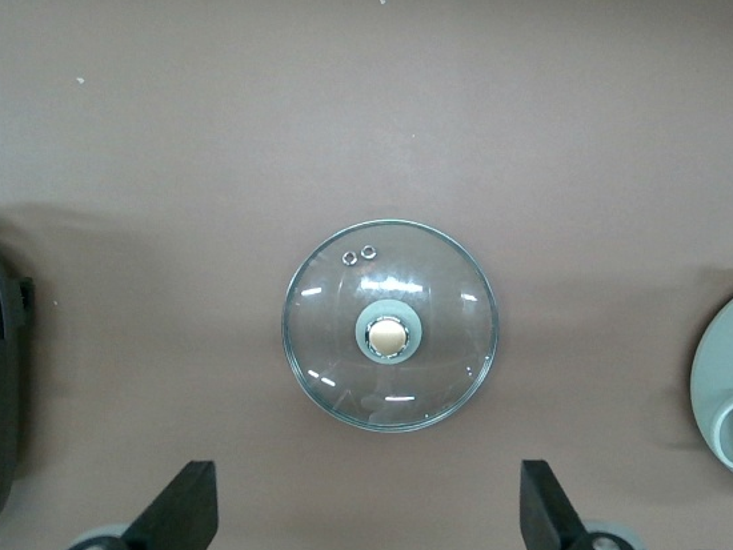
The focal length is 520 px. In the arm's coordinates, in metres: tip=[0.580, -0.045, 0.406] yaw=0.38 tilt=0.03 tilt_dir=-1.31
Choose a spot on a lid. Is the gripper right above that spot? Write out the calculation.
Lid: pixel (391, 318)
Spot straight below the gripper: (394, 292)
Offset right in the image ≈ -0.005 m
Offset up in the image ≈ -0.026 m
Image right, in the arm's axes = (cos(yaw), sin(yaw)) = (cos(0.38), sin(0.38)) = (0.929, 0.371)
Image up, in the arm's axes = (-sin(yaw), cos(yaw)) = (-0.371, 0.929)
Move = offset right * image right + offset up * image up = -0.005 * (0.929, 0.371) + (-0.026) * (-0.371, 0.929) = (0.005, -0.026) m
Goal = tip + move = (0.580, -0.045) + (0.005, -0.026) = (0.585, -0.071) m
Length of the move = sqrt(0.005^2 + (-0.026)^2) = 0.026 m
Lined up (within 0.02 m)? 0.026 >= 0.02, so no
